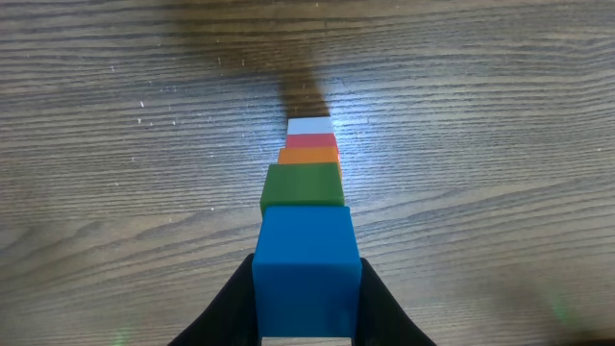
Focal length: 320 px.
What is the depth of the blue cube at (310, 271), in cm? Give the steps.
True span: about 2.6 cm
Endpoints: (253, 271), (360, 271)
Span in pixels = 360 - 253 = 107 px
Depth = focal length * true span / span in pixels = 320 * 2.6 / 107 = 7.8 cm
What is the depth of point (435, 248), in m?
0.245
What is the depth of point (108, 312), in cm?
27.1
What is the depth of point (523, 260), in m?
0.254
